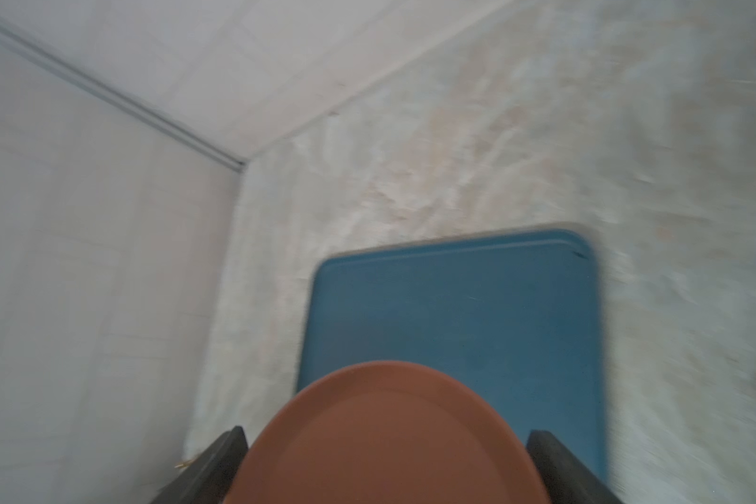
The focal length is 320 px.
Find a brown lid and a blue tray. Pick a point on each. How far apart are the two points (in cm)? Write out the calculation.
Brown lid: at (456, 472), depth: about 7.7 cm
Blue tray: at (485, 308), depth: about 33.5 cm
Gap across the image: about 8.9 cm
Depth gap = 33.5 - 7.7 = 25.8 cm
Total distance = sqrt(gap across the image^2 + depth gap^2) = sqrt(8.9^2 + 25.8^2) = 27.3 cm
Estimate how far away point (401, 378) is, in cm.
9.2
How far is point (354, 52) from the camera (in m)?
0.49
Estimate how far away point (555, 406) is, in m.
0.28
